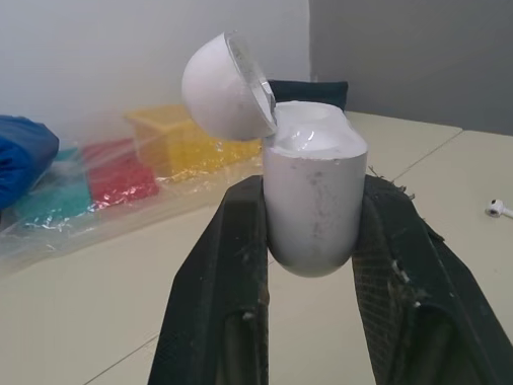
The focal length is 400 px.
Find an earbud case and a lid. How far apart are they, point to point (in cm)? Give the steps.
Earbud case: pixel (313, 198), depth ≈ 7.4 cm
Lid: pixel (223, 99), depth ≈ 7.1 cm
Gap across the image ≈ 2.4 cm
Depth gap = 7.4 - 7.1 = 0.3 cm
Straight-line distance = √(gap across the image² + depth gap²) = √(2.4² + 0.3²) = 2.4 cm
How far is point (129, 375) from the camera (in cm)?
23.7
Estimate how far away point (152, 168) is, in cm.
47.3
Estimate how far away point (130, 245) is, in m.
0.369
